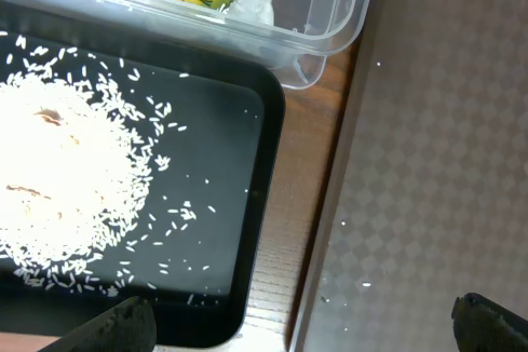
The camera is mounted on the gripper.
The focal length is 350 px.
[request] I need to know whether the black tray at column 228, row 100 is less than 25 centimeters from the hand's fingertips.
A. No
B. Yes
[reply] B
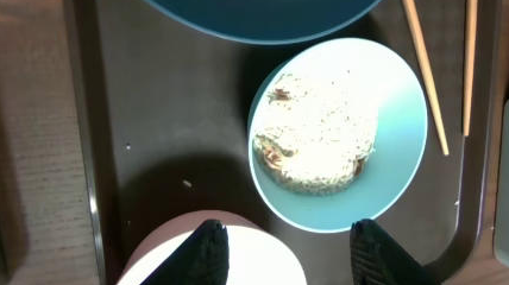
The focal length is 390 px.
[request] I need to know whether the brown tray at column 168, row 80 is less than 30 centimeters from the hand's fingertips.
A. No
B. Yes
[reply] B
